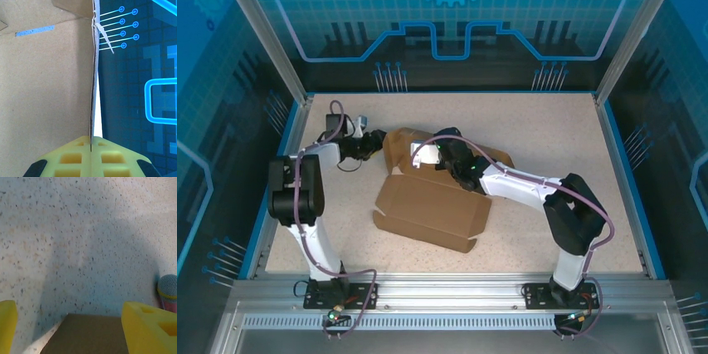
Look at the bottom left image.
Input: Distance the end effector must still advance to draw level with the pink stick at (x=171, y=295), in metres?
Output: 0.196
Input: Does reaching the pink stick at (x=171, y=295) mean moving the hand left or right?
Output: right
